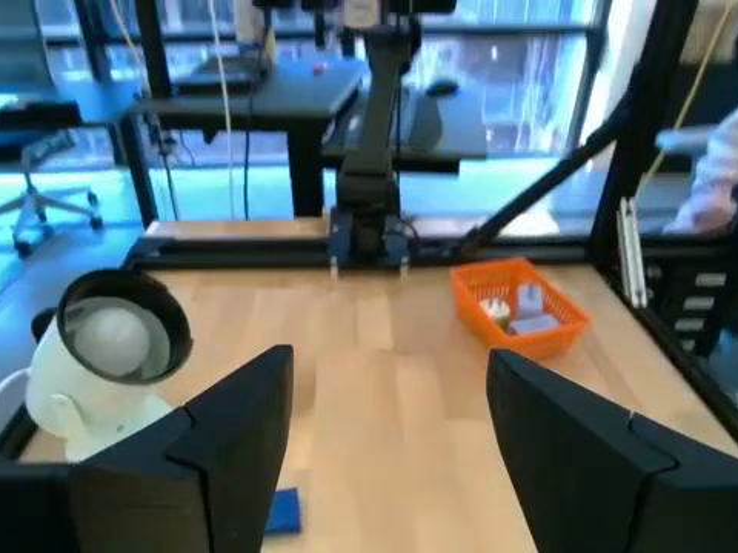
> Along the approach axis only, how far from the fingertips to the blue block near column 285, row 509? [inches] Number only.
9.2
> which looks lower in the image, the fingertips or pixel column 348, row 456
pixel column 348, row 456
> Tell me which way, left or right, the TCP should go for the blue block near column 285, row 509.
left
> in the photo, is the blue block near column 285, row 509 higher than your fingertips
no
